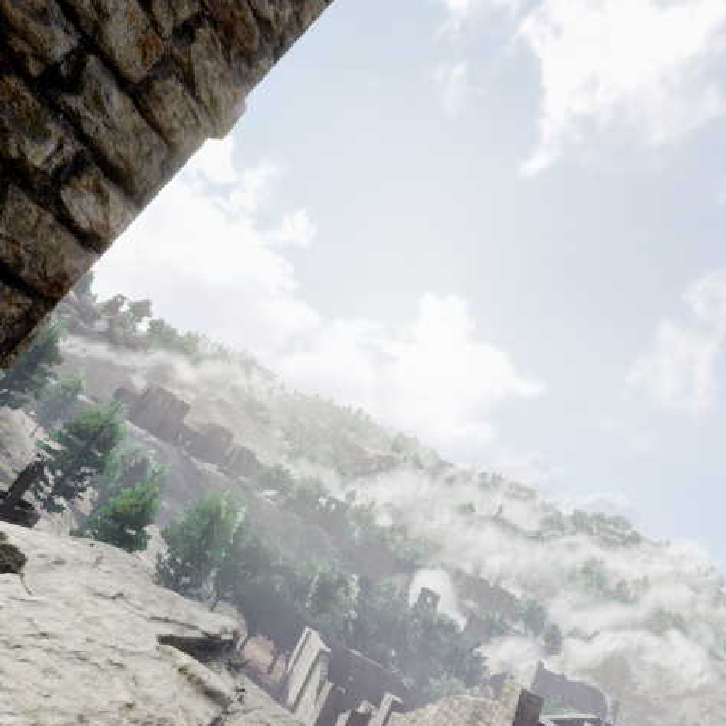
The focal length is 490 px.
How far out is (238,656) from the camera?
15.8 metres

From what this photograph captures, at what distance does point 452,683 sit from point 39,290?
253ft

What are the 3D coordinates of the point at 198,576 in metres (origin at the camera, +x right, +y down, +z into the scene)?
(-11.60, 15.19, 37.90)

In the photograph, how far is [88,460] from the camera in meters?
40.8

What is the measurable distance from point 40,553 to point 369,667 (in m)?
46.5

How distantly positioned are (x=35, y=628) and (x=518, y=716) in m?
21.5

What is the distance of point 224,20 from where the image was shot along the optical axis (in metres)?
2.67

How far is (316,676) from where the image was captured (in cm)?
4210

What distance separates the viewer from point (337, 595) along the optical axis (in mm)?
59965

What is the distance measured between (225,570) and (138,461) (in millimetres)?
17185

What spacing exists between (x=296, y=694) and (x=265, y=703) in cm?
3486

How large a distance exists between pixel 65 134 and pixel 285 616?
5953cm

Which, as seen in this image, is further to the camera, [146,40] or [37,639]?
[37,639]

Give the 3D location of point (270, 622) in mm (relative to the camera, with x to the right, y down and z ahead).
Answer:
(-9297, 26878, 54702)

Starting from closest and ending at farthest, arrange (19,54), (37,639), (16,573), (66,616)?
1. (19,54)
2. (37,639)
3. (66,616)
4. (16,573)

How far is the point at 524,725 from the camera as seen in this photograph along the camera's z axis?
22.2 metres

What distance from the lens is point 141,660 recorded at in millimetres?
8705

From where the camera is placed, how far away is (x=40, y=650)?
7.72 meters

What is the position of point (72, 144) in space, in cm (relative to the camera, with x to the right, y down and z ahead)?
(-130, -100, 227)

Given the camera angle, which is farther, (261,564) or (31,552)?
(261,564)

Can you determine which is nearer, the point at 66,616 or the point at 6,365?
the point at 6,365

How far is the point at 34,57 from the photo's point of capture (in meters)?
2.05

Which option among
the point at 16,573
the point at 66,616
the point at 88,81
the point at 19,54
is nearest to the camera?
the point at 19,54
